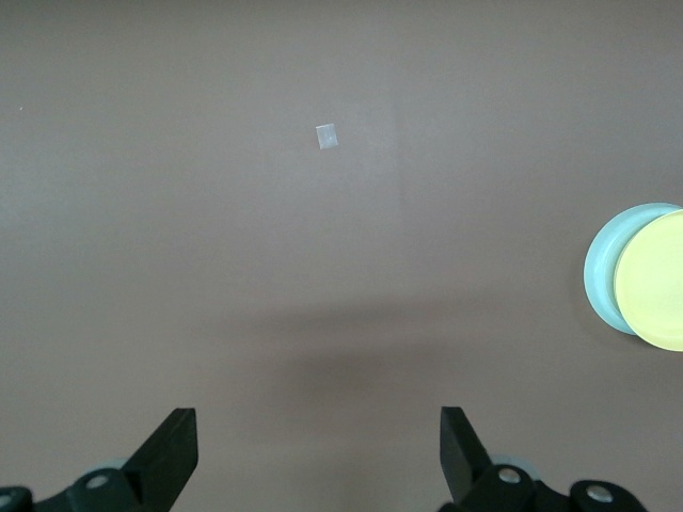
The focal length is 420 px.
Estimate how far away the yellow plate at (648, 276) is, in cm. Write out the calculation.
Real span ~ 15.1 cm
Edge pixels: (648, 224), (648, 341)
Span in the image = 341 - 224 = 117 px
Depth = focal length * real span / span in the image = 420 * 15.1 / 117 = 54.2 cm
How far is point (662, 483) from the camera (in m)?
0.594
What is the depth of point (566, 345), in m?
0.574
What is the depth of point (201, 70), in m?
0.542
